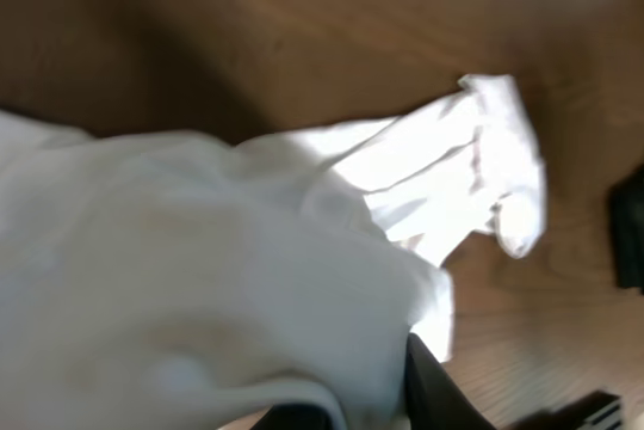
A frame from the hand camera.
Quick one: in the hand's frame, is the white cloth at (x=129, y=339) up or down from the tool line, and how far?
Down 5.5 centimeters
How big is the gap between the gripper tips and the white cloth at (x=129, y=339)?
Approx. 13.7 centimeters
